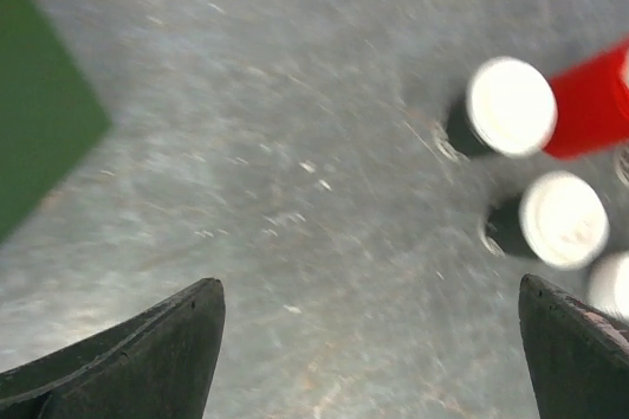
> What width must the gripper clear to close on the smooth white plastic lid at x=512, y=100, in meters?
0.093 meters
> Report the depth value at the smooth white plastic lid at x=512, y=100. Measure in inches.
18.7 inches
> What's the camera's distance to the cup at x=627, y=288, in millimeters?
607 millimeters
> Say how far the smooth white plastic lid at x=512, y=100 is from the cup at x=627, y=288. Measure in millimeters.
289 millimeters
